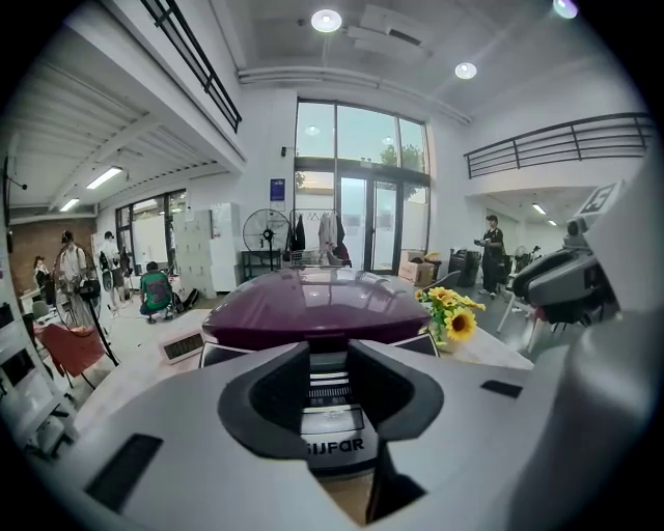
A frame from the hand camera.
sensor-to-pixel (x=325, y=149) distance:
3.1 m
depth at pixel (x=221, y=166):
2.6 m
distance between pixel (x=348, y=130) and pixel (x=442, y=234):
3.6 m
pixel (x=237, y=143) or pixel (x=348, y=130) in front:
pixel (x=237, y=143)
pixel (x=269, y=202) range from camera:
2.9 m
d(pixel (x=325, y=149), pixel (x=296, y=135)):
0.7 m
